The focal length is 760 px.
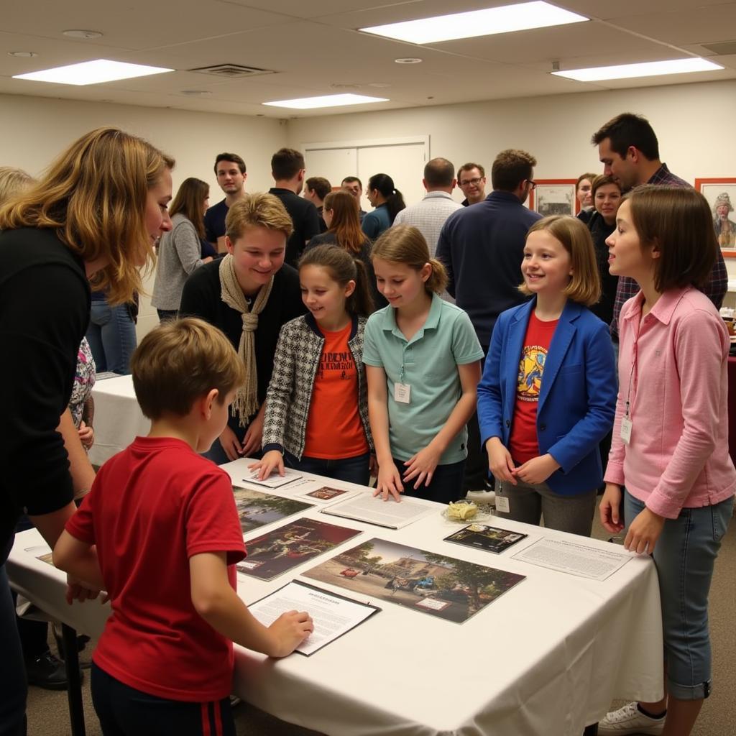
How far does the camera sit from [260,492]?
2113mm

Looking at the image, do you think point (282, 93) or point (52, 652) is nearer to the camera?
point (52, 652)

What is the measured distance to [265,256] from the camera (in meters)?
2.27

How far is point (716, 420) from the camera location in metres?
1.62

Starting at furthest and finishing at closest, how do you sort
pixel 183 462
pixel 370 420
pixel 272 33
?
1. pixel 272 33
2. pixel 370 420
3. pixel 183 462

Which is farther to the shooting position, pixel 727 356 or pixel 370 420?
pixel 370 420

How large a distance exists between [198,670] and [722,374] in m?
1.23

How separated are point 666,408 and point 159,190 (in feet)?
3.83

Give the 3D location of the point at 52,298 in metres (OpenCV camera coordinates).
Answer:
(-0.49, -0.11, 1.19)

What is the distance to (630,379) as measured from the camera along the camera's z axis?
71.0 inches

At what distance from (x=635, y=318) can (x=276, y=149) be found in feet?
29.8

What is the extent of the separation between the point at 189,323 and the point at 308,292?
0.95 m

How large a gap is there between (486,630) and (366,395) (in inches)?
43.6

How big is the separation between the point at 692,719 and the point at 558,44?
14.6 feet

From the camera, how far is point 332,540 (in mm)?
1774

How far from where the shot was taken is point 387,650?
1.31 metres

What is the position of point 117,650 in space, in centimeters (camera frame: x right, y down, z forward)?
(-42, 47, 126)

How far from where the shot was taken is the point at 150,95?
769 cm

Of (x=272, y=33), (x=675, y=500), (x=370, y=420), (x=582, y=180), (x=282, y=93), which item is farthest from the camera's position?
(x=282, y=93)

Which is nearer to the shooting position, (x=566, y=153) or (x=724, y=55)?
(x=724, y=55)

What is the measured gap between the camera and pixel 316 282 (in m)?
2.26

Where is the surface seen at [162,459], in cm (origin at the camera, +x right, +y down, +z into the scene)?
(-34, 15, 125)

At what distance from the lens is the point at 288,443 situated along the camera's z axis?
2369mm
